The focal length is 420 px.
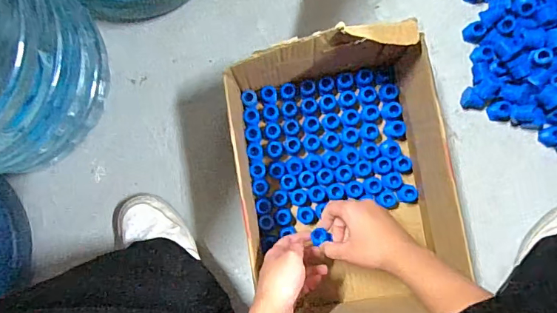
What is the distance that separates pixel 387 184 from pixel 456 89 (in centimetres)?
15.1

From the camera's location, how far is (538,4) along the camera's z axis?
532 mm

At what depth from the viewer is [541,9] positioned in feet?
1.736

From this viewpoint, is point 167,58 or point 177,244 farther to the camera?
point 167,58

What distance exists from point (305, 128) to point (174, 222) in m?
0.208

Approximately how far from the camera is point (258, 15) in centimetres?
58.0

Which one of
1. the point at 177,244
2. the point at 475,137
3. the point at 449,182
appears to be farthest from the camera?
the point at 475,137

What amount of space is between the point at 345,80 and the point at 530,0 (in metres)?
0.230

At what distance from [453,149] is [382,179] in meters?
0.104

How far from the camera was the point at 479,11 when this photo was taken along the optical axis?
56.0cm

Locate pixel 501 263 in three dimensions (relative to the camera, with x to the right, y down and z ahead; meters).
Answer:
(0.276, 0.133, 0.552)

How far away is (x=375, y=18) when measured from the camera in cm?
58.2

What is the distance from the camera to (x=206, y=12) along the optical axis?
58.2 cm

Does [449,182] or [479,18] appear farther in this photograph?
[479,18]

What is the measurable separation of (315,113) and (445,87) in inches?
6.75

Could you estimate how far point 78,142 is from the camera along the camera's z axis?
0.564m

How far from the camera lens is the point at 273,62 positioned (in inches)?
19.01

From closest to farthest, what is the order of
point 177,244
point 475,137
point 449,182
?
point 449,182 → point 177,244 → point 475,137

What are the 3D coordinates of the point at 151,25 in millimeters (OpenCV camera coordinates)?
(-176, -181, 577)

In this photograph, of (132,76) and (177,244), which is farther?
(132,76)

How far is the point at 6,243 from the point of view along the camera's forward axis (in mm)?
519

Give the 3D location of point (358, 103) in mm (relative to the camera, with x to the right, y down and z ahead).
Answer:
(100, -67, 552)

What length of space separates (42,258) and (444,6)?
2.088 ft
